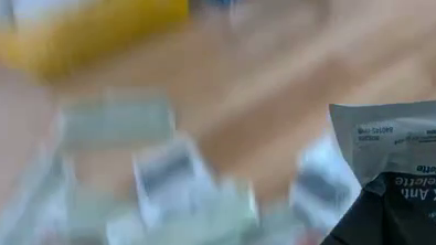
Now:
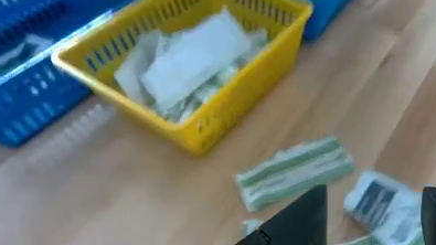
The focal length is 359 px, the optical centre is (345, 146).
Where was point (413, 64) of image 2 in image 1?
[312, 47]
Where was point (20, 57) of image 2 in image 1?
out of view
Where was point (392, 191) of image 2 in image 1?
[192, 164]
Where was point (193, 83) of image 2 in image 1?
[47, 8]
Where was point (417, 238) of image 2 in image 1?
[179, 217]
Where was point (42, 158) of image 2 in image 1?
out of view
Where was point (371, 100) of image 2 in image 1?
[241, 72]
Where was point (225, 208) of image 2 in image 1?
[40, 130]
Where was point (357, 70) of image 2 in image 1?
[249, 38]
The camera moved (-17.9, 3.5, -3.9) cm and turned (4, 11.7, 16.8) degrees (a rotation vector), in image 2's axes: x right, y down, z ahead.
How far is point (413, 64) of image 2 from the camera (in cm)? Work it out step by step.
In image 1: (312, 47)
Lens distortion: small
With the camera's turn undone = (312, 47) rotated by (-4, -11.7, -16.8) degrees = (213, 94)
Parallax in x = 213 - 413 = -200 px
Pixels from centre = 213 - 345 = -132 px
Depth = (focal length × move right - pixels from centre × move ahead) / parallax = (359 × (-17.9) - (-132) × (-3.9)) / (-200) = (-6426.1 - 514.8) / (-200) = -6940.9 / (-200) = 34.7 cm
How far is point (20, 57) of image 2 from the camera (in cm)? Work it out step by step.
In image 1: out of view, so can't triangulate
Estimated depth ≈ 29.3 cm
